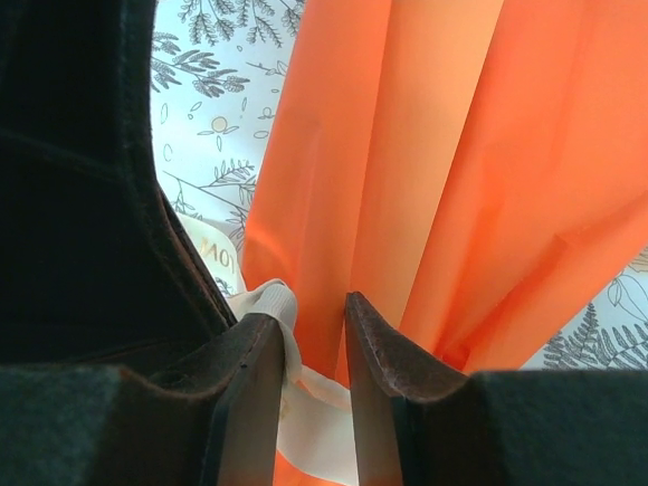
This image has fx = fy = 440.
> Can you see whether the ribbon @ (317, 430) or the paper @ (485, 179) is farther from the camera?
the paper
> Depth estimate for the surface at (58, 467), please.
roughly 3.0 centimetres
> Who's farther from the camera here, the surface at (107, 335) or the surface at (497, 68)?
the surface at (497, 68)
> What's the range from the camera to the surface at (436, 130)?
roughly 16.8 centimetres
